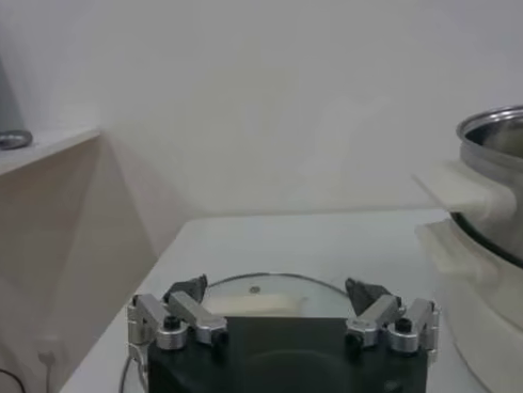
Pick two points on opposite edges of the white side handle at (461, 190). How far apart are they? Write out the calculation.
Real size ≈ 7.7 cm
Edges: (423, 169), (510, 217)
Size in the image = sqrt((510 - 423)^2 + (217 - 169)^2) = 99 px
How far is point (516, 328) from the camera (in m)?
0.259
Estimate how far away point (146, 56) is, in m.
0.634
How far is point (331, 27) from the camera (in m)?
0.571
